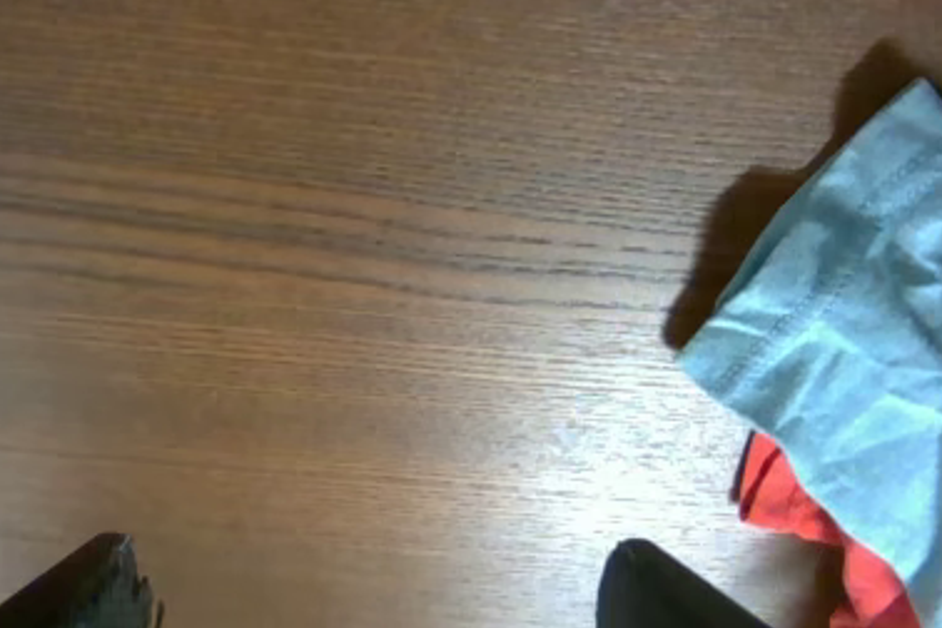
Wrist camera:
Q: Along the approach axis only, how far from the fingertips to the light blue garment located at (900, 345)?
A: 11.8 centimetres
Q: so is the light blue garment located at (900, 345) left of the tool tip or what
(Y/N)
A: N
